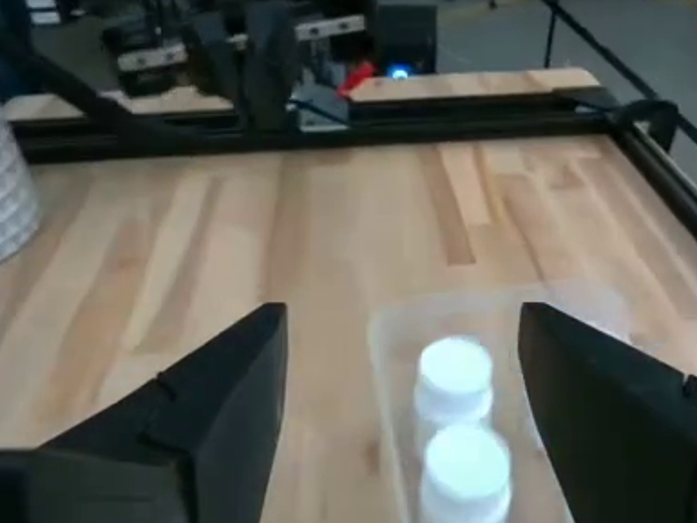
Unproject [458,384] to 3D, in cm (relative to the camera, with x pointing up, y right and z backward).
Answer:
(-5.9, 5.3, -28.6)

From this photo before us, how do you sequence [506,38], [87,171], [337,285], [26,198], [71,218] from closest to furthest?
[337,285] → [26,198] → [71,218] → [87,171] → [506,38]

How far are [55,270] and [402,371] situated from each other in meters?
0.308

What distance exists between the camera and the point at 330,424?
362 millimetres

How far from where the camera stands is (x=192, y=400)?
0.229 feet

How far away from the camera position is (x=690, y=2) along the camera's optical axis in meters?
3.966

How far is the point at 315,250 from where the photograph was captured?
1.645 feet

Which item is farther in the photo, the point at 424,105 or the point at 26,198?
the point at 424,105

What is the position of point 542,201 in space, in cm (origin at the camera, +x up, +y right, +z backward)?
(5.6, 18.0, -54.2)

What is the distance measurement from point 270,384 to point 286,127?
572 millimetres

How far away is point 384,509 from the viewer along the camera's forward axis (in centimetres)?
31.8

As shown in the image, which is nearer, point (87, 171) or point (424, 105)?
point (87, 171)

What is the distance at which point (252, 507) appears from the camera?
86 mm

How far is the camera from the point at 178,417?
6.6cm

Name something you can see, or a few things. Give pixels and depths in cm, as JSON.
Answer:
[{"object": "basket", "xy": [594, 303], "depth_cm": 43.4}]

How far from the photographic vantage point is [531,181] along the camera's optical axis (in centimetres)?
57.2

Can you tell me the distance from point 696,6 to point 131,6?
3936 millimetres
